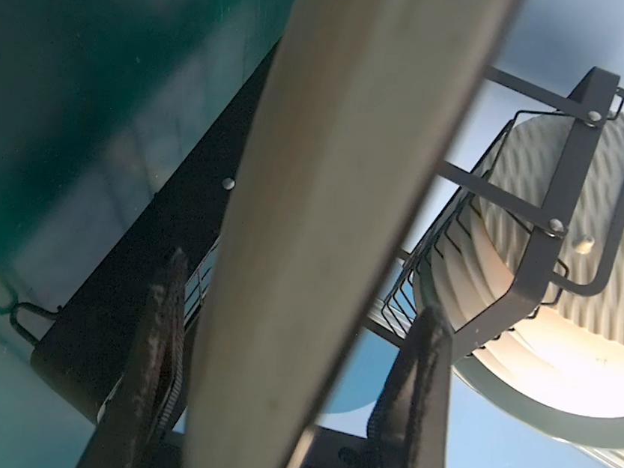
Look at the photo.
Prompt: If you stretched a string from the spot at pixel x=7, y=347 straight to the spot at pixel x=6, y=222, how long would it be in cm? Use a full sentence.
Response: The straight-line distance between the spot at pixel x=7, y=347 and the spot at pixel x=6, y=222 is 9.3 centimetres.

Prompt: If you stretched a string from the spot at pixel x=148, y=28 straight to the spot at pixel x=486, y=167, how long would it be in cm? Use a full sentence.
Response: The straight-line distance between the spot at pixel x=148, y=28 and the spot at pixel x=486, y=167 is 25.5 centimetres.

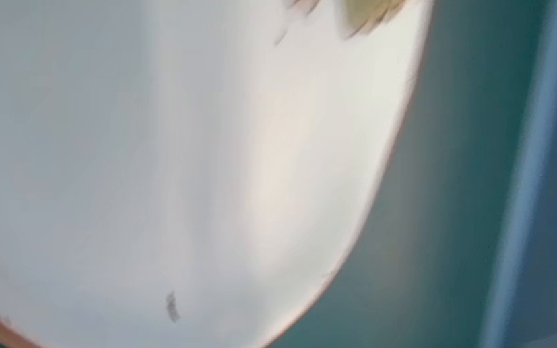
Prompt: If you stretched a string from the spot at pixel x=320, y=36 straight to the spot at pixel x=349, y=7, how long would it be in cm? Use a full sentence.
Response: The straight-line distance between the spot at pixel x=320, y=36 and the spot at pixel x=349, y=7 is 1.4 centimetres.

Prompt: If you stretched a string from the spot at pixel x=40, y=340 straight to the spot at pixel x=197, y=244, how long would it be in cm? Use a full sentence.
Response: The straight-line distance between the spot at pixel x=40, y=340 and the spot at pixel x=197, y=244 is 6.3 centimetres.

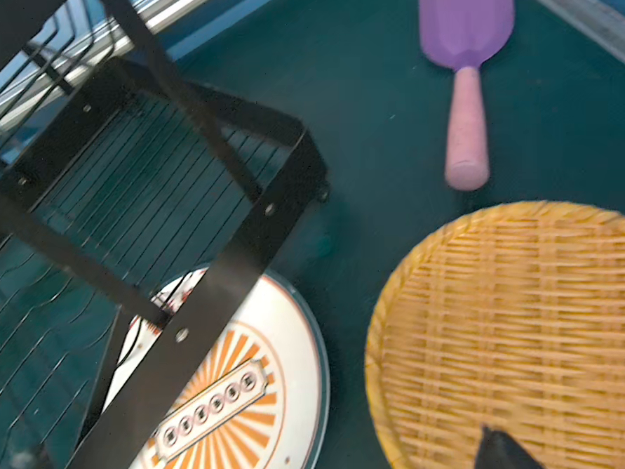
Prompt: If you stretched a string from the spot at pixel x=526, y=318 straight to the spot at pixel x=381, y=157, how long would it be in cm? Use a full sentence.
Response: The straight-line distance between the spot at pixel x=526, y=318 and the spot at pixel x=381, y=157 is 14.9 centimetres.

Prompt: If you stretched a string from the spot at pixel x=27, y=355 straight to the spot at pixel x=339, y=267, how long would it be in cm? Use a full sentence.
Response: The straight-line distance between the spot at pixel x=27, y=355 and the spot at pixel x=339, y=267 is 29.1 centimetres.

